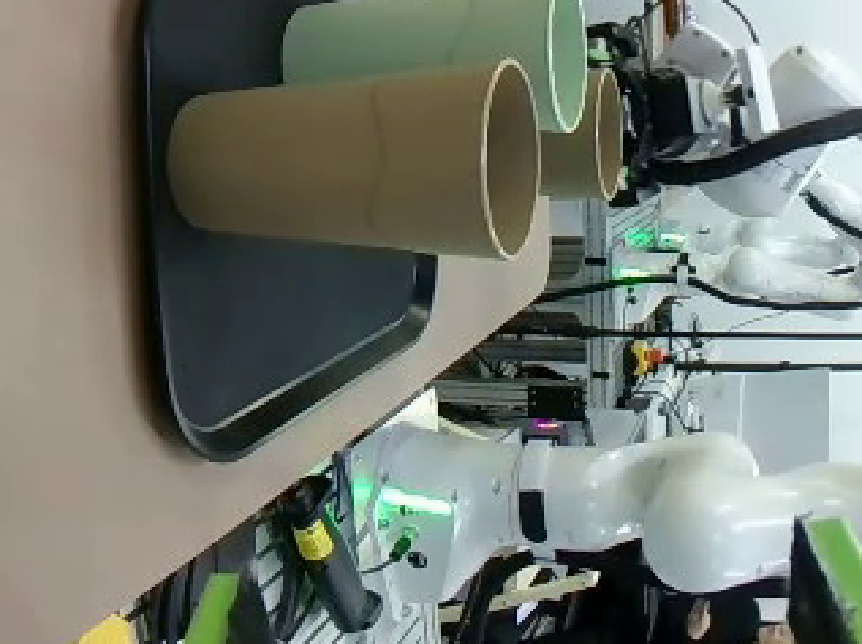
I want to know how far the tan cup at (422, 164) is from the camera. Estimated at 38.2 centimeters.
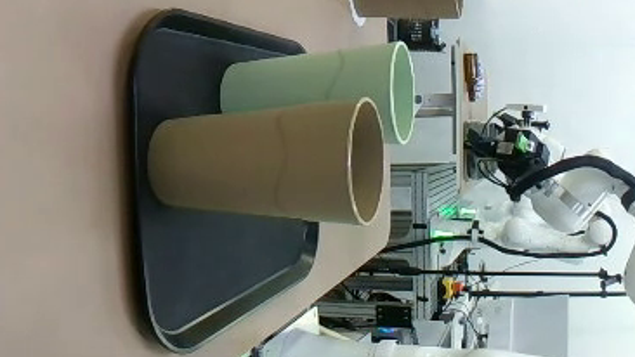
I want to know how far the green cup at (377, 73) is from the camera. Estimated at 47.6 centimeters.
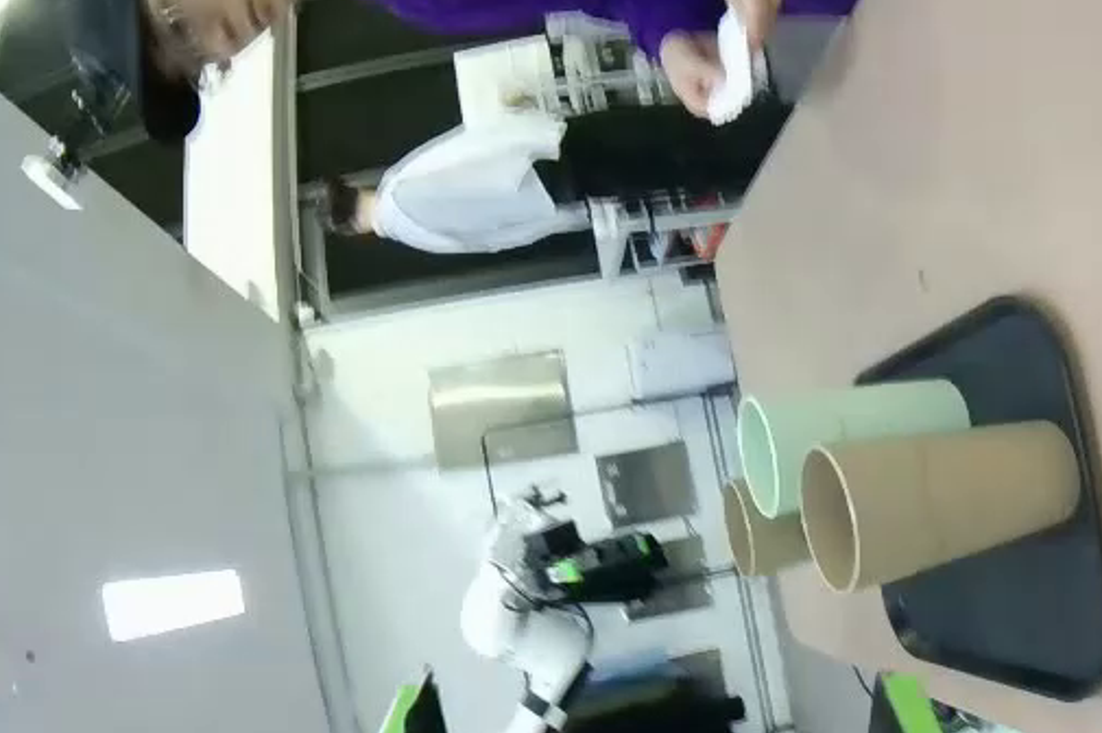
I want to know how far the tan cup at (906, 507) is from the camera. Estimated at 40.3 centimeters.
